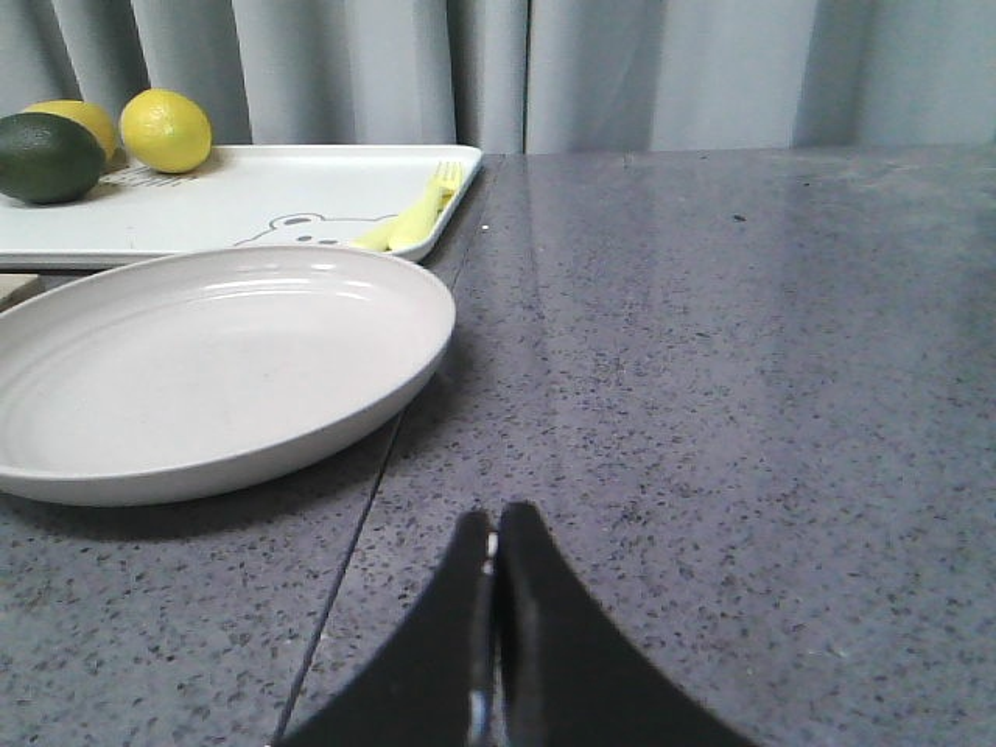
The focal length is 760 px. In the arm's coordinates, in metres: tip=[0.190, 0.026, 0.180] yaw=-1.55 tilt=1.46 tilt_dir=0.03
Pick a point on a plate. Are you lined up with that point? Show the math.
Plate: at (201, 366)
Spot straight below the gripper: below the picture
Error right in the picture ≈ -0.136 m
Error up in the picture ≈ 0.204 m
Picture right, in the arm's axes = (cos(yaw), sin(yaw)) = (cos(-1.55), sin(-1.55)) = (0.021, -1.000)
Picture up, in the arm's axes = (-sin(yaw), cos(yaw)) = (1.000, 0.021)
Move = error right × picture right + error up × picture up = -0.136 × (0.021, -1.000) + 0.204 × (1.000, 0.021) = (0.201, 0.140) m
Target = tip + move = (0.190, 0.026) + (0.201, 0.140) = (0.391, 0.166) m
Length of the move = √(0.201² + 0.140²) = 0.245 m
Lined up (within 0.02 m)? 0.245 ≥ 0.02, so no
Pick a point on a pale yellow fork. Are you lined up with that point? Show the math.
Pale yellow fork: at (414, 215)
Spot straight below the gripper: below the picture
Error right in the picture ≈ -0.058 m
Error up in the picture ≈ 0.376 m
Picture right, in the arm's axes = (cos(yaw), sin(yaw)) = (cos(-1.55), sin(-1.55)) = (0.021, -1.000)
Picture up, in the arm's axes = (-sin(yaw), cos(yaw)) = (1.000, 0.021)
Move = error right × picture right + error up × picture up = -0.058 × (0.021, -1.000) + 0.376 × (1.000, 0.021) = (0.375, 0.066) m
Target = tip + move = (0.190, 0.026) + (0.375, 0.066) = (0.565, 0.092) m
Length of the move = √(0.375² + 0.066²) = 0.381 m
Lined up (within 0.02 m)? 0.381 ≥ 0.02, so no
